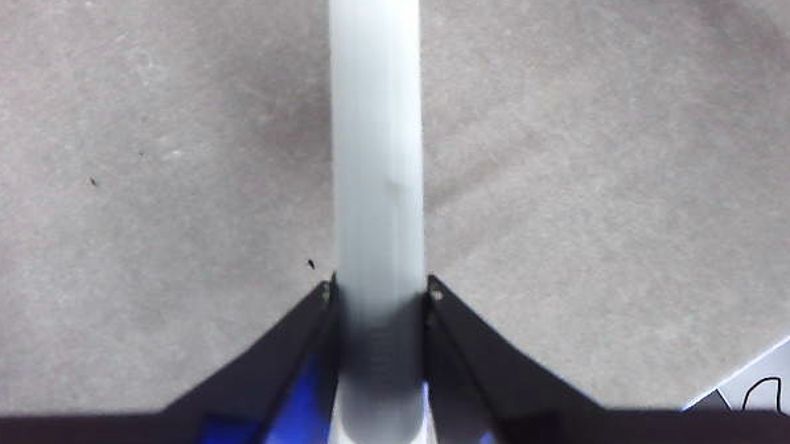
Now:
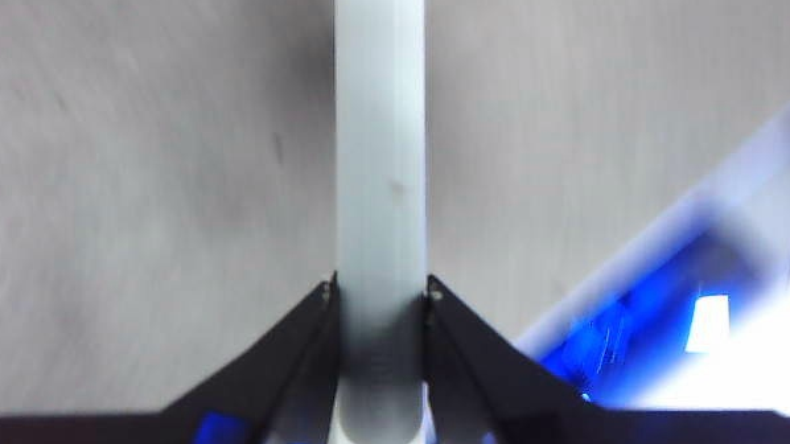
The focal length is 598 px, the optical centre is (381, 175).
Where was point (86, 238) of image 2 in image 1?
[88, 325]
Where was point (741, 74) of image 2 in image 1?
[757, 255]
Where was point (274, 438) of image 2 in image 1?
on the gripper
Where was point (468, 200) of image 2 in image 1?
hidden
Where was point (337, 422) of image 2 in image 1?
moved
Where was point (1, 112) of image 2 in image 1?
[21, 178]
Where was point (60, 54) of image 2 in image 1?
[94, 129]
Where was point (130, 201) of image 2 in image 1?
[141, 292]
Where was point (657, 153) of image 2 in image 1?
[674, 321]
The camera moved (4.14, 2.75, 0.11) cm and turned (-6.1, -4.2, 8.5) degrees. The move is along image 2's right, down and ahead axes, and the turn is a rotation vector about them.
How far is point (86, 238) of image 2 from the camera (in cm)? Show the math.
In image 1: (88, 325)
Lens distortion: small
Corrected for the turn = (88, 325) rotated by (6.1, 4.2, -8.5) degrees = (166, 291)
Disparity in x = 166 - 86 = 80 px
Pixels from centre = 166 - 381 = -215 px
Depth = (focal length * move right - pixels from centre * move ahead) / disparity = (598 * 4.14 - (-215) * 0.11) / 80 = (2475.72 - (-23.65)) / 80 = 2499.37 / 80 = 31.2 cm
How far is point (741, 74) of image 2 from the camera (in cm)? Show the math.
In image 1: (757, 255)
Lens distortion: small
Corrected for the turn = (757, 255) rotated by (6.1, 4.2, -8.5) degrees = (823, 131)
Disparity in x = 823 - 741 = 82 px
Pixels from centre = 823 - 381 = 442 px
Depth = (focal length * move right - pixels from centre * move ahead) / disparity = (598 * 4.14 - 442 * 0.11) / 82 = (2475.72 - 48.62) / 82 = 2427.1 / 82 = 29.6 cm
